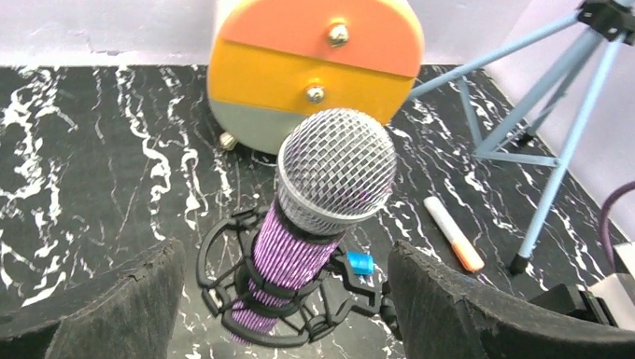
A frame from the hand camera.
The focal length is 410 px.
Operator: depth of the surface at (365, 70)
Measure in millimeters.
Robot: Approximately 442 millimeters.
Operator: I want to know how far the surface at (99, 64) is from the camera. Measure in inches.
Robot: Approximately 22.0 inches.
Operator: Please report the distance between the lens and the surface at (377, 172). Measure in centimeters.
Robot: Approximately 16.3 centimeters.
